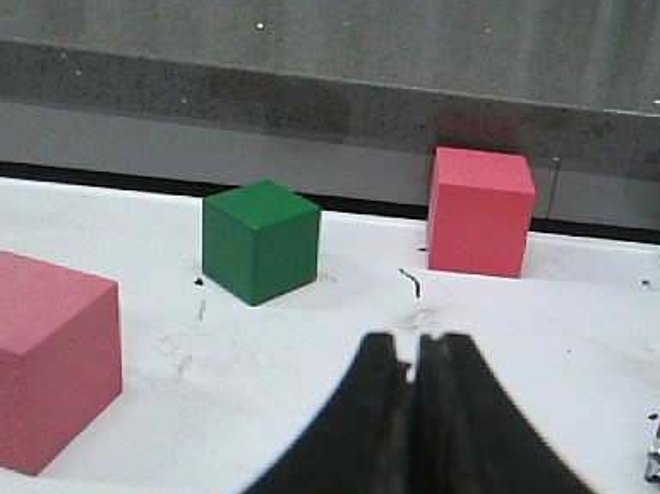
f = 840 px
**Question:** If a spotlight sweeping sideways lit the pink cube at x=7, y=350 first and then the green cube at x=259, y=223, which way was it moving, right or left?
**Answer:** right

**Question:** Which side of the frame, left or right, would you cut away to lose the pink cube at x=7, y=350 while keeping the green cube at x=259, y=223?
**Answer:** left

